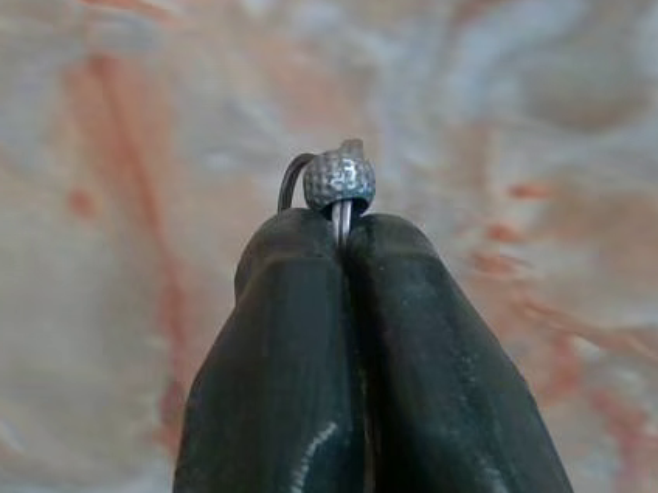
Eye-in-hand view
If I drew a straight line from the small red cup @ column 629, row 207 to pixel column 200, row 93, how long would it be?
The camera can't see the small red cup from here.
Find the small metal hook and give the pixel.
column 335, row 182
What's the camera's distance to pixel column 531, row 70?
0.242 meters
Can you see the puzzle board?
No
